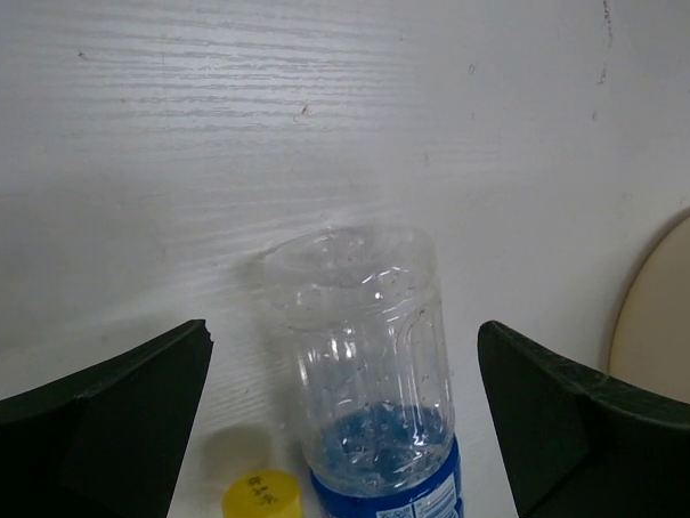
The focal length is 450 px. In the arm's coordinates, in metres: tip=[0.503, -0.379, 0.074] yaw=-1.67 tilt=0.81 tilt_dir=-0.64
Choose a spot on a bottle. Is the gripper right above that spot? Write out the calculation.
Bottle: pixel (352, 293)
Spot straight below the gripper: (294, 298)
Offset right in the image: about 0.027 m
Offset up in the image: about -0.001 m
Image right, in the arm's axes = (cos(yaw), sin(yaw)) = (cos(-1.67), sin(-1.67)) = (-0.099, -0.995)
Image up, in the arm's axes = (-sin(yaw), cos(yaw)) = (0.995, -0.099)
Move = offset right * image right + offset up * image up = 0.027 * (-0.099, -0.995) + (-0.001) * (0.995, -0.099) = (-0.004, -0.027) m
New position = tip + move = (0.503, -0.379) + (-0.004, -0.027) = (0.499, -0.406) m
Distance to move = sqrt((-0.004)^2 + (-0.027)^2) = 0.027 m
Lined up (within 0.02 m)? 0.027 >= 0.02, so no
